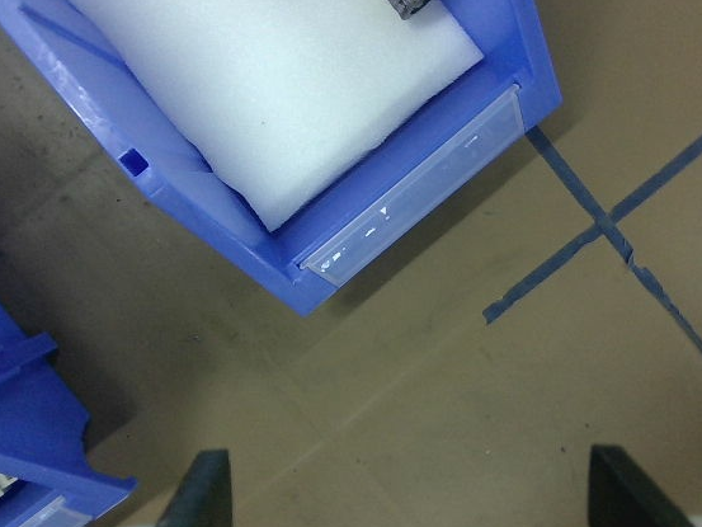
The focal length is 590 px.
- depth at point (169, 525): 11.4 centimetres
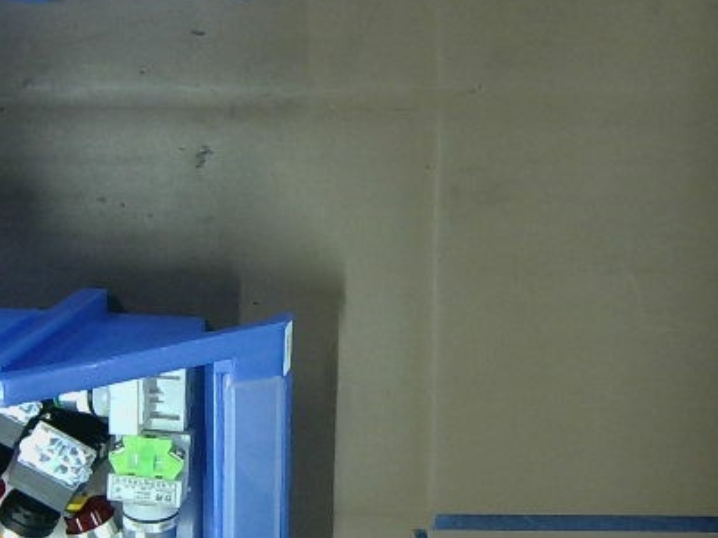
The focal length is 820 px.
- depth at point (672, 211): 42.4 centimetres
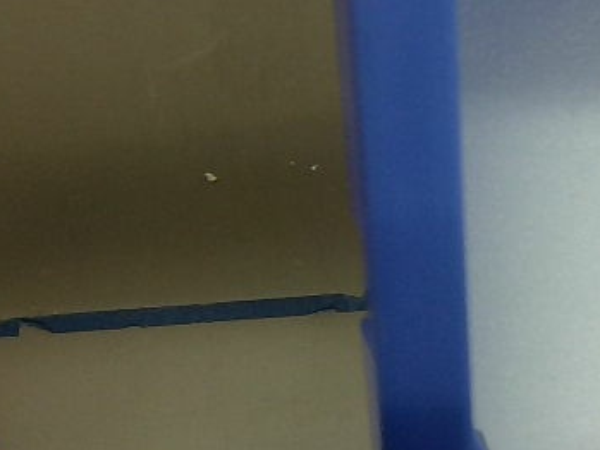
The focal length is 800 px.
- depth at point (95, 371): 41.6 centimetres
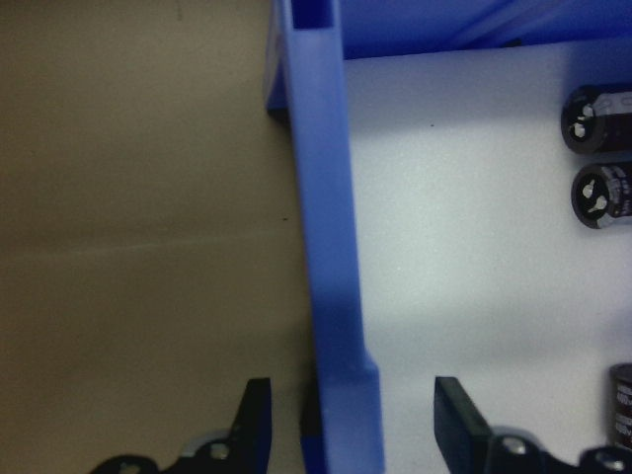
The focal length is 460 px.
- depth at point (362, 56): 20.6 centimetres
